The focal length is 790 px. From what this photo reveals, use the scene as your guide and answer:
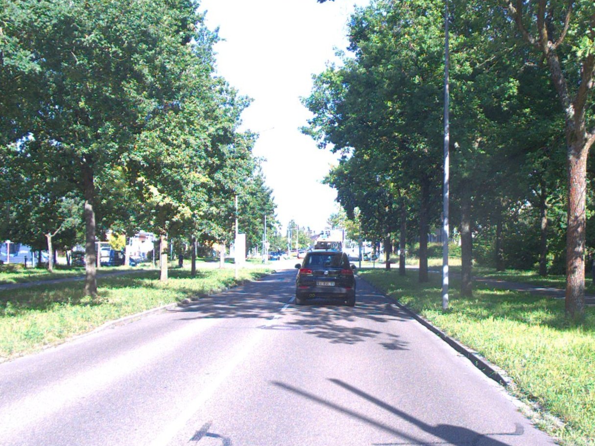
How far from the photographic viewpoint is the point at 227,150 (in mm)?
37606

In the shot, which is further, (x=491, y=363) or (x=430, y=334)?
(x=430, y=334)

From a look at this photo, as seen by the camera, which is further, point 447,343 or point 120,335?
point 120,335

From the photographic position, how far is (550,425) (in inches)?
282

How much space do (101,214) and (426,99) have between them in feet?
47.4

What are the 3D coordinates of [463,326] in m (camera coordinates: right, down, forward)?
(3.18, 1.90, 14.96)

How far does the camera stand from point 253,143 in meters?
41.5

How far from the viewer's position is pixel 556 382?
896 cm

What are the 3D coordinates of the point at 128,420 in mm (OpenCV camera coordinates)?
(-1567, 1746, 7443)

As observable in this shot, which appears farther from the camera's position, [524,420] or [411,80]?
[411,80]

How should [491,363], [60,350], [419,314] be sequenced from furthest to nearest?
[419,314] > [60,350] > [491,363]

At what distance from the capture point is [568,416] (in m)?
7.49

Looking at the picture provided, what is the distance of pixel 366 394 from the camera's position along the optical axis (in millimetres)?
8857

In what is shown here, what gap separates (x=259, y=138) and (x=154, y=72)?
26932mm

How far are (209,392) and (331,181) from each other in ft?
142

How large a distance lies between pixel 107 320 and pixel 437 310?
810 cm

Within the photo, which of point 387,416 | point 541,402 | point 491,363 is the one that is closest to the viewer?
point 387,416

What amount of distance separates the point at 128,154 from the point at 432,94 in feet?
32.7

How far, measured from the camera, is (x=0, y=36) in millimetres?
11814

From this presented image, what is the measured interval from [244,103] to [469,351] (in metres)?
28.4

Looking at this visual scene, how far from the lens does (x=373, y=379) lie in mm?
9992

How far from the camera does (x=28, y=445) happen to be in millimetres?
6584

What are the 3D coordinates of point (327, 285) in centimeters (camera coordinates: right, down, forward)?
(87, 174, 2303)
